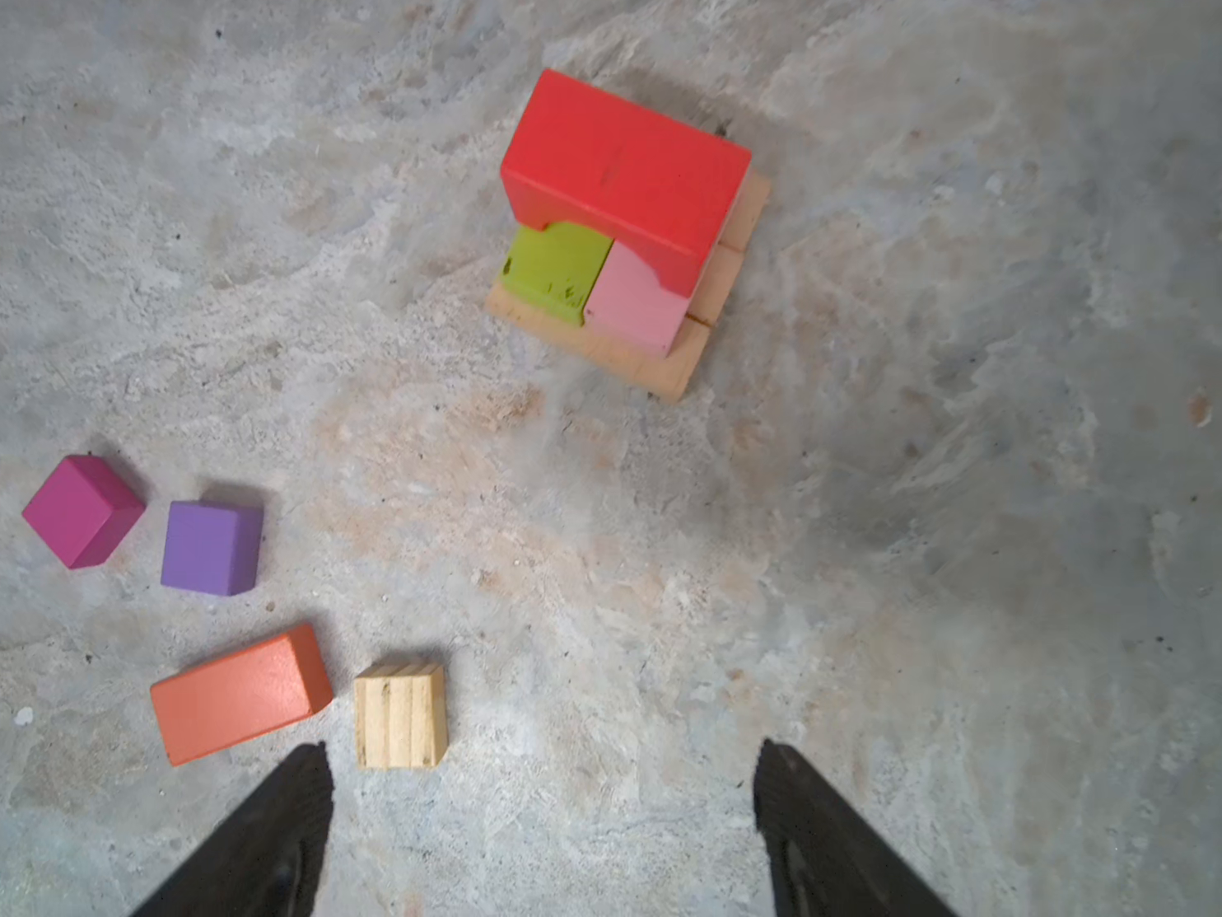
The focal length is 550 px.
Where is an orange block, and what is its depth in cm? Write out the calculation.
Pixel: (263, 688)
Opposite edges: (161, 729), (323, 662)
Apparent size = sqrt((323 - 161)^2 + (729 - 662)^2) = 175 px
Actual size: about 6.4 cm
Depth = focal length * actual size / apparent size = 550 * 6.4 / 175 = 20.1 cm
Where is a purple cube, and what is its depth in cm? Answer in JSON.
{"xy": [213, 534], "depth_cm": 20.6}
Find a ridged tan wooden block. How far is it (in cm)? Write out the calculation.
Pixel: (399, 692)
Opposite edges: (355, 717), (445, 714)
Apparent size = sqrt((445 - 355)^2 + (717 - 714)^2) = 90 px
Actual size: about 3.2 cm
Depth = focal length * actual size / apparent size = 550 * 3.2 / 90 = 19.6 cm
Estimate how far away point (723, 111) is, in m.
0.201
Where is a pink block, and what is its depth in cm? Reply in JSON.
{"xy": [81, 510], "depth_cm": 21.4}
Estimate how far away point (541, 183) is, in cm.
14.7
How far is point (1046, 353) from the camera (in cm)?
18.5
